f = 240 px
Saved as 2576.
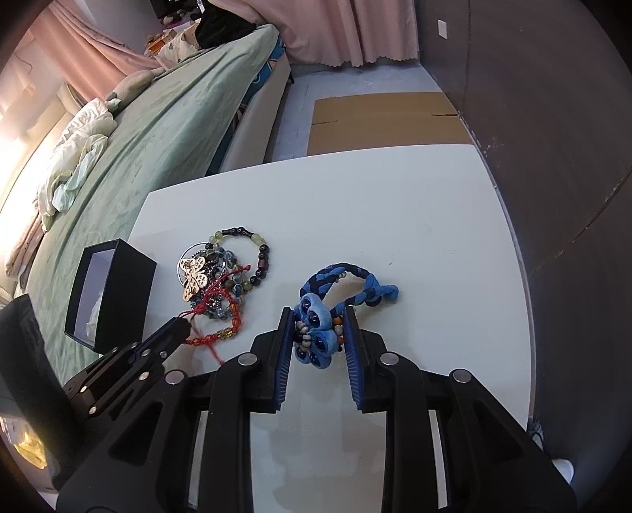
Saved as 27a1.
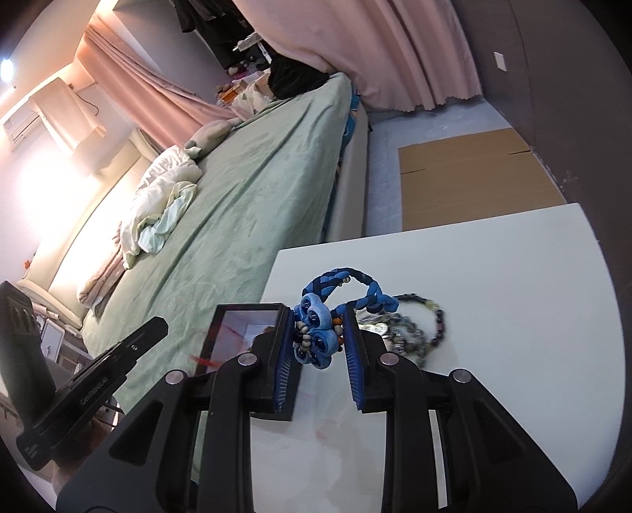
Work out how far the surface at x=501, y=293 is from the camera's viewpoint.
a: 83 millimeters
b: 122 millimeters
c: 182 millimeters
c: 182 millimeters
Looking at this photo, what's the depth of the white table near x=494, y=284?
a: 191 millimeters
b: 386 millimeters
a: 191 millimeters
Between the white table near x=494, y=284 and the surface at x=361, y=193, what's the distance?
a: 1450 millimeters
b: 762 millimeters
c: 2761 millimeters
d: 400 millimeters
b: 762 millimeters
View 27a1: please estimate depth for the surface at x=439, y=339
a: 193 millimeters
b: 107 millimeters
a: 193 millimeters
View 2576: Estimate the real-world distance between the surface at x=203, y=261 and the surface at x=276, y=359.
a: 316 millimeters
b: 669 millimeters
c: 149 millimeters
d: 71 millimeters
c: 149 millimeters
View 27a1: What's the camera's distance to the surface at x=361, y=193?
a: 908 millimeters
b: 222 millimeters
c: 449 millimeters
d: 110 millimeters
a: 908 millimeters
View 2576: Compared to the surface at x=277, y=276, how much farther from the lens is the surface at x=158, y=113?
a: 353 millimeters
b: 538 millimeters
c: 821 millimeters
a: 353 millimeters
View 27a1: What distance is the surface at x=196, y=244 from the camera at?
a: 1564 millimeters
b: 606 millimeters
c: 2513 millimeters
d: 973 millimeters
b: 606 millimeters
